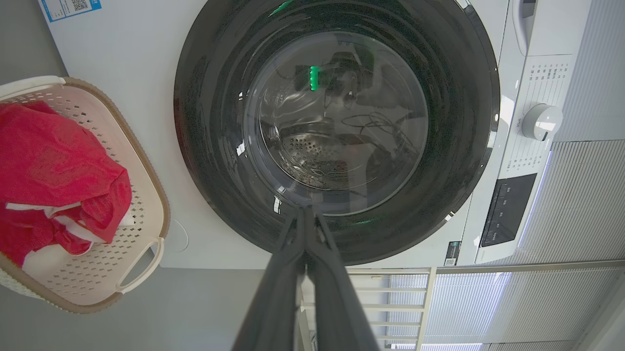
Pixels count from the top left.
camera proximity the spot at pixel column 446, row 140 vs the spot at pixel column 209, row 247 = The spot at pixel column 446, row 140.
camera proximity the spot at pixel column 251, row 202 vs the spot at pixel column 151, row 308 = The spot at pixel column 251, row 202.
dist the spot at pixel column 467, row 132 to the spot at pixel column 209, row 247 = 501 millimetres.
